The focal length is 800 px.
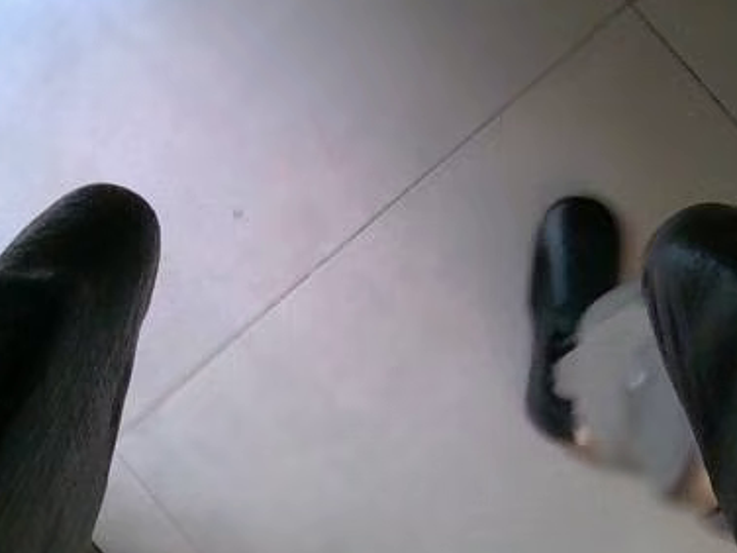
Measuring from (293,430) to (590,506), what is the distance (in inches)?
9.62

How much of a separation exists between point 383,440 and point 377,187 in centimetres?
20.5

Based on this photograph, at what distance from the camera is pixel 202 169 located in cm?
66.7

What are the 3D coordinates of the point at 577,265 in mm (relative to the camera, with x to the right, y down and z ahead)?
(149, -8, 578)

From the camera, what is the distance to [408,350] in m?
0.65

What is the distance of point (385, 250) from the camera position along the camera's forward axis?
25.50 inches

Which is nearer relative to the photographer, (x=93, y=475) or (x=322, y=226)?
(x=93, y=475)

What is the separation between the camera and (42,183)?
0.69 meters

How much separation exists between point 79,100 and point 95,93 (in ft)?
0.05

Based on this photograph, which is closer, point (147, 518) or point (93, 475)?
point (93, 475)

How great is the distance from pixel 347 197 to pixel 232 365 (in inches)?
6.72

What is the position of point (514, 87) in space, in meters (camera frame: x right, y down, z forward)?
(0.116, -0.151, 0.631)

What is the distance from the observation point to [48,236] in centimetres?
8.4

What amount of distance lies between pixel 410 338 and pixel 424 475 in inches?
4.36

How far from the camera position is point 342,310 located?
65.8 centimetres

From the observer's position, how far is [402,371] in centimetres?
65.4

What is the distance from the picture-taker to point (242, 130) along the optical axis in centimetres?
65.9

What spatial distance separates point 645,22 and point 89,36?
45.7 cm

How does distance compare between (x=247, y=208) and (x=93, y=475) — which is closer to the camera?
(x=93, y=475)

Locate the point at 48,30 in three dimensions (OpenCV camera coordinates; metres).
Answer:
(-0.279, -0.214, 0.671)

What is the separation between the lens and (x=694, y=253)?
88 mm
